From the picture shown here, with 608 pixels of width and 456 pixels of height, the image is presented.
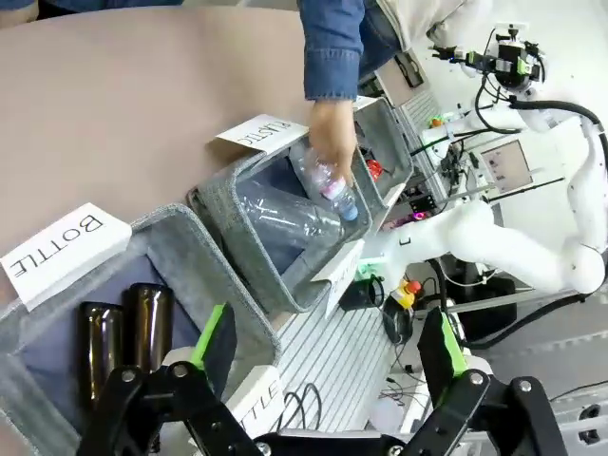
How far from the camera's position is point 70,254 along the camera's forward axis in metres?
0.27

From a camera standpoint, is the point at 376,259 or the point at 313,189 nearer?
the point at 313,189

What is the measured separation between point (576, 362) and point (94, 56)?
129.69 inches

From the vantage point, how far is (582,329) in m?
2.12

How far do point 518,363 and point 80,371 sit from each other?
3198 mm

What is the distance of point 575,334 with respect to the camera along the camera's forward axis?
2.16m

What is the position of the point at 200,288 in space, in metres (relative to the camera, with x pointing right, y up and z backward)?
(-0.130, -0.070, -0.419)

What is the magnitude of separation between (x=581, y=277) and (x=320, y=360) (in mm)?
655

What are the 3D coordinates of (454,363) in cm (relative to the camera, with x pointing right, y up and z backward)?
(4.9, -4.2, -9.9)

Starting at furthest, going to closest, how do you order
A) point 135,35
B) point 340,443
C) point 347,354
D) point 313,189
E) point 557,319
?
1. point 557,319
2. point 347,354
3. point 313,189
4. point 135,35
5. point 340,443

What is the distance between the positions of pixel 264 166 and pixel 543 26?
3.15m

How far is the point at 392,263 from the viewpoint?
944mm

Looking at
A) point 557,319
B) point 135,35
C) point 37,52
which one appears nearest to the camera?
point 37,52

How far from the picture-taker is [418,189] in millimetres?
2177

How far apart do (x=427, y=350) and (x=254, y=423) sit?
1.023 feet

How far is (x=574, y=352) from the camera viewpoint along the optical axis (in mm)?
2094

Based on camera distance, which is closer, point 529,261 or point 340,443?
point 340,443

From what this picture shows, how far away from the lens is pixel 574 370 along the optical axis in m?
2.03

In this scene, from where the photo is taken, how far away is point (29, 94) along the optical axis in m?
0.31

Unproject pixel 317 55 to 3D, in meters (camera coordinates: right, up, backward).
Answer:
(0.021, 0.266, -0.472)

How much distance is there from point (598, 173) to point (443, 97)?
8.099ft

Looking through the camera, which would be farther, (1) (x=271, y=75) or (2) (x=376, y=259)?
(2) (x=376, y=259)

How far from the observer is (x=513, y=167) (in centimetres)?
236.4
